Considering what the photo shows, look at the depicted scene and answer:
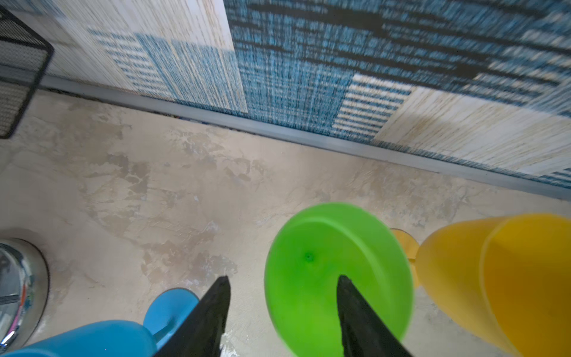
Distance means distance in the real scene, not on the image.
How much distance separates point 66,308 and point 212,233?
0.645 ft

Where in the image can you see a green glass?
(337, 271)

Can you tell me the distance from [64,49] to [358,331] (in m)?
0.47

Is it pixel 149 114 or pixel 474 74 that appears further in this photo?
pixel 149 114

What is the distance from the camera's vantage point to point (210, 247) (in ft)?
0.90

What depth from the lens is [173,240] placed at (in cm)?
27.6

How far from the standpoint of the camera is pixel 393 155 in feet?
1.08

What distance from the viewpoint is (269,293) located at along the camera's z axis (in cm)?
11.3

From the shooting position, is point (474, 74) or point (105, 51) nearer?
point (474, 74)

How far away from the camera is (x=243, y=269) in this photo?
26.6 cm

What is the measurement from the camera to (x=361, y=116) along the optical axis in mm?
287

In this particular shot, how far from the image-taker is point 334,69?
0.23 m

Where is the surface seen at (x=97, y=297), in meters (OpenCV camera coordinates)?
(-0.238, 0.145, 0.257)

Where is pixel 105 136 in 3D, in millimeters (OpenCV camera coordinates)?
(-280, -59, 317)

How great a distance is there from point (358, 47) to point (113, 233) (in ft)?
1.22

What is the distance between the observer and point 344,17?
0.582ft

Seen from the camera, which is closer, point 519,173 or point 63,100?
point 519,173

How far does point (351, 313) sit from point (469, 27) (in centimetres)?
22.2
